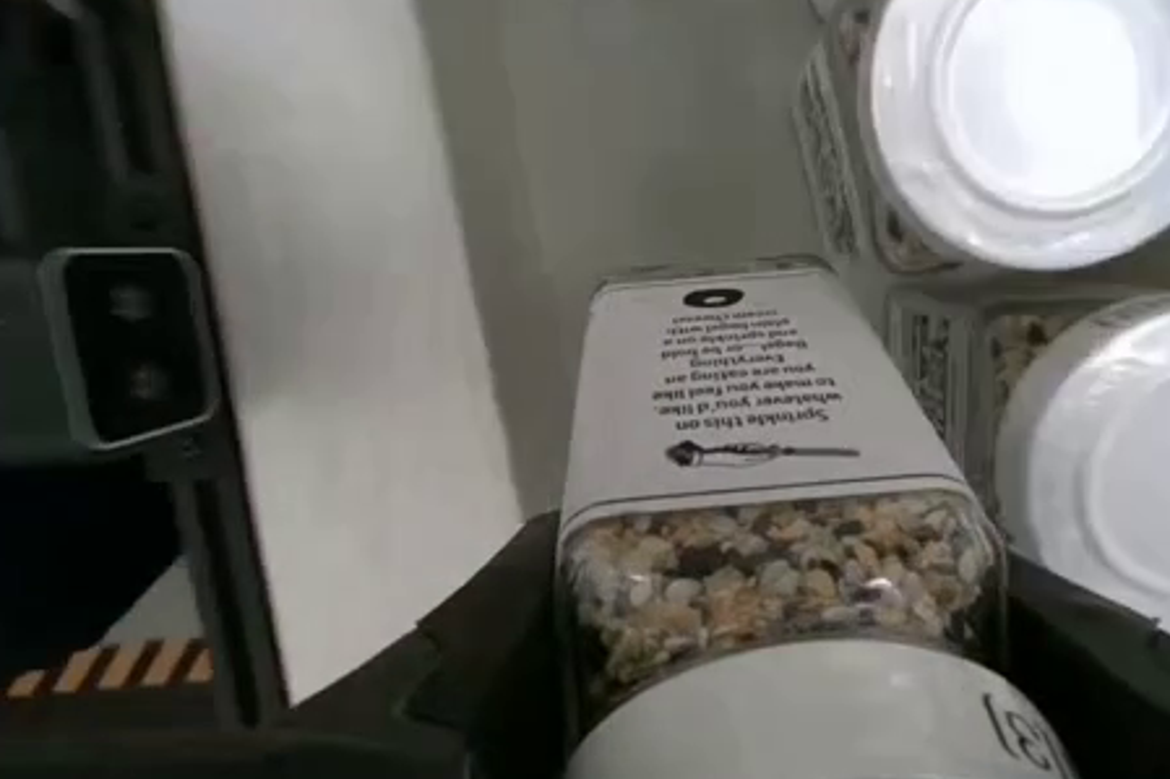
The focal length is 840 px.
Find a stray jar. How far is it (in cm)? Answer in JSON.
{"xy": [772, 517], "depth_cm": 7.9}
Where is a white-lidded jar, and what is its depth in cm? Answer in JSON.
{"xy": [1056, 82], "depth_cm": 10.5}
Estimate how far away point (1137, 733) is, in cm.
6.5
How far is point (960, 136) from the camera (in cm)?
10.7
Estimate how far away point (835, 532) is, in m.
0.078
